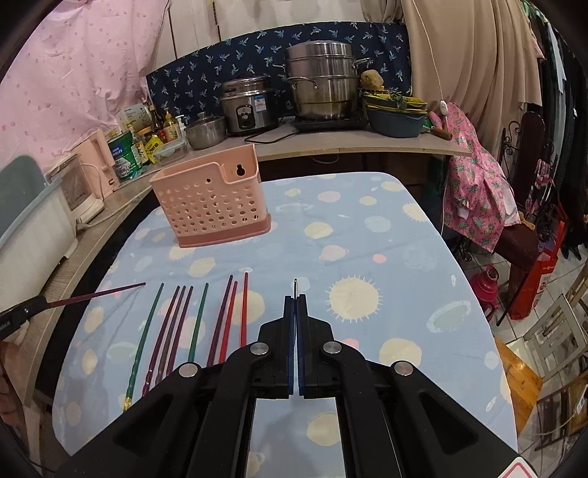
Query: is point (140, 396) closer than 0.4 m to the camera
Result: Yes.
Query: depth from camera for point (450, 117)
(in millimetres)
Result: 730 mm.
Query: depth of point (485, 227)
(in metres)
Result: 0.691 m.
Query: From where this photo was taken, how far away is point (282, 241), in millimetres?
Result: 371 mm.
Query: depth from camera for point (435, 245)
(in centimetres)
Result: 31.2 cm.
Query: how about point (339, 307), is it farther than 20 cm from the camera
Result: Yes.
